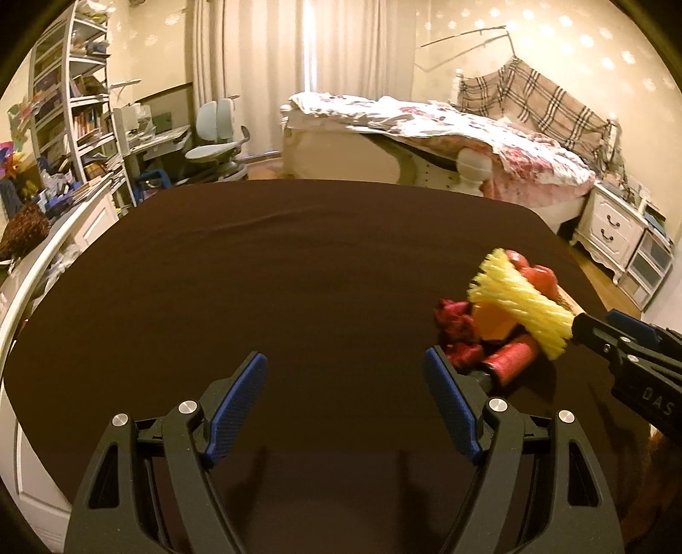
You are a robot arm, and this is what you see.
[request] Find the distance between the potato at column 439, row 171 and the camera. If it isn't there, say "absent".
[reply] absent
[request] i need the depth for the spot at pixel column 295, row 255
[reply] 25.4 centimeters
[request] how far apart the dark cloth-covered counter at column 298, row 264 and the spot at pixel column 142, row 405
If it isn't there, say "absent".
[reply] 18.7 centimeters
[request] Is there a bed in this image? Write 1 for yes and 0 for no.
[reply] 1
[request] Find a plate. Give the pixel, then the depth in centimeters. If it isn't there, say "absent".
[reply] absent
